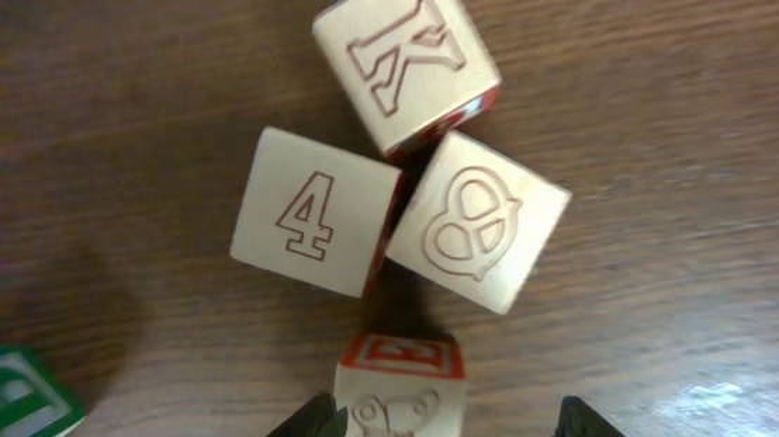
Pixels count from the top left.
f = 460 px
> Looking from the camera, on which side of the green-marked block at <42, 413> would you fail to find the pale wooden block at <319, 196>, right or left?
Left
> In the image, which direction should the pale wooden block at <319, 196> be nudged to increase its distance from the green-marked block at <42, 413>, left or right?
Right
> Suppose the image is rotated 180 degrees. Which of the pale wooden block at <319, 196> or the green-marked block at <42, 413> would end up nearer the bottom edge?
The pale wooden block
